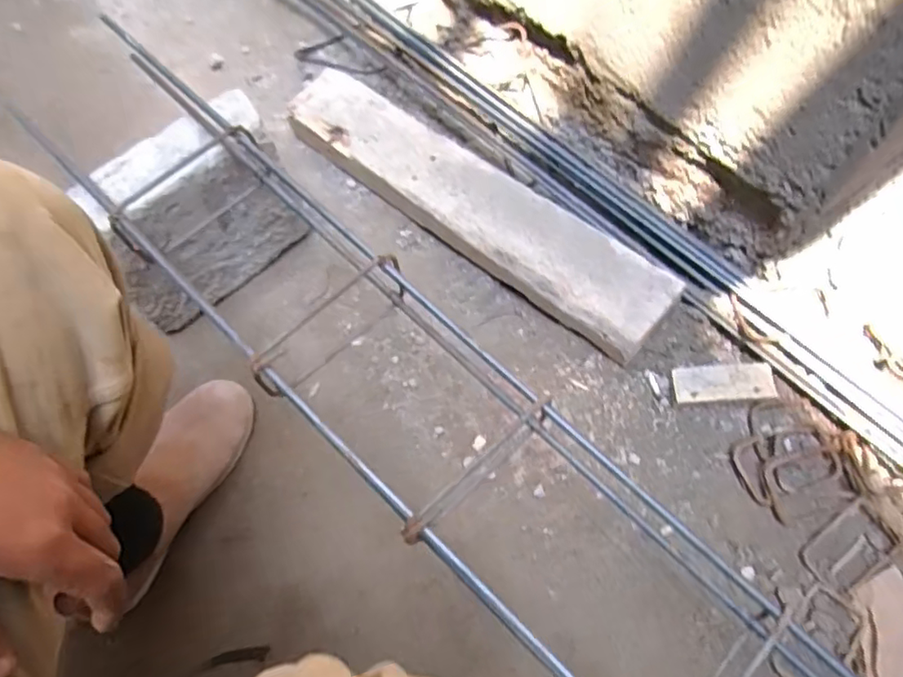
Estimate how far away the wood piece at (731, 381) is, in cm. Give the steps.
Opposite edges: (673, 386), (774, 380)
Real size ≈ 11.4 cm
Size in pixels = √((774 − 673)² + (386 − 380)²) = 101 px
Focal length ≈ 600 px
Distance from the camera = focal length × real size ÷ size in pixels = 600 × 11.4 ÷ 101 = 67.7 cm
